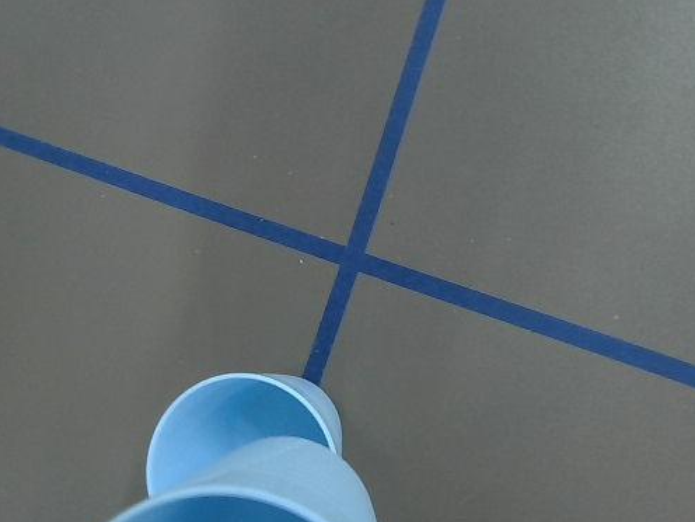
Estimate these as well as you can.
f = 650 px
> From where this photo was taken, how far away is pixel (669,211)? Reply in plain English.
Roughly 31 cm.
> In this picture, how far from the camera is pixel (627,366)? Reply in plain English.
Around 31 cm.
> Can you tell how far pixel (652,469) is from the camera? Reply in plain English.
The camera is 31 cm from pixel (652,469).
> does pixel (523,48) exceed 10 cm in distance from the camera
yep
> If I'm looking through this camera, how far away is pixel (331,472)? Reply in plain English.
That's 20 cm.
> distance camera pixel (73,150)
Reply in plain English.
That's 35 cm.
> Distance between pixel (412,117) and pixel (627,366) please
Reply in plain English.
The distance is about 16 cm.
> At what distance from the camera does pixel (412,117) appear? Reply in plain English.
33 cm or so.
